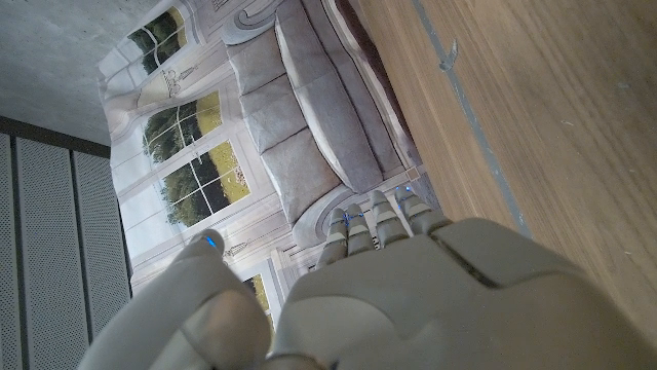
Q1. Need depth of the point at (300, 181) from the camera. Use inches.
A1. That's 22.8 inches.

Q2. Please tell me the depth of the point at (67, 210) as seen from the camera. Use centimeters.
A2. 108.9 centimeters or so.

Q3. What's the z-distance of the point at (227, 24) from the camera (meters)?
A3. That's 0.704 meters.

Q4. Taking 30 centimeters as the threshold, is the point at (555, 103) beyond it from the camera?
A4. no

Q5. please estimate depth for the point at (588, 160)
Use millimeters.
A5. It's about 146 millimeters away.

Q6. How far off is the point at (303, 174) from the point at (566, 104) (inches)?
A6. Best guess: 19.0 inches.

